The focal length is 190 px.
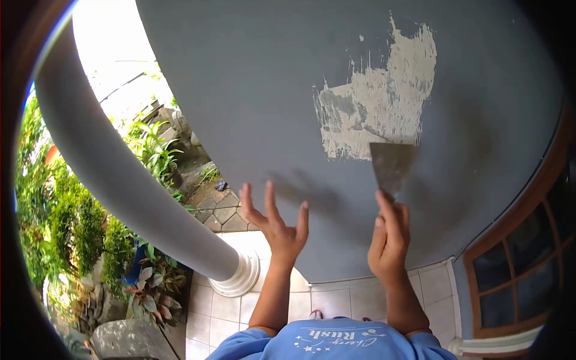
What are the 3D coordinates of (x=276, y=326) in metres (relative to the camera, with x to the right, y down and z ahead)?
(-0.048, 0.330, 0.334)

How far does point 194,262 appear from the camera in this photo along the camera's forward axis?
103.2 cm

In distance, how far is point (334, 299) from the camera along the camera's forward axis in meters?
1.156

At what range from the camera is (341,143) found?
288mm

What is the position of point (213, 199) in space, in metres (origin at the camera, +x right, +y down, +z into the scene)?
(-0.954, 0.180, 1.974)

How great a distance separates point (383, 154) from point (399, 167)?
33 mm

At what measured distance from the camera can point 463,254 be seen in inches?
32.64

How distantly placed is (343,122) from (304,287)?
133.5 centimetres

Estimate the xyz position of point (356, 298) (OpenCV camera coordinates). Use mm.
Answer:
(443, 846, 1120)

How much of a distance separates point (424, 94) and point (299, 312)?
1.431 m

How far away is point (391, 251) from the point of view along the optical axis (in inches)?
9.00

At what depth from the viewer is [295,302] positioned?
1.198 meters

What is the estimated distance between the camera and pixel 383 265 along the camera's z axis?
0.776 ft

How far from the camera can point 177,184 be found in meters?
2.102

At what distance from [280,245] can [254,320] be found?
213 mm

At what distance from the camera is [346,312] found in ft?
3.470
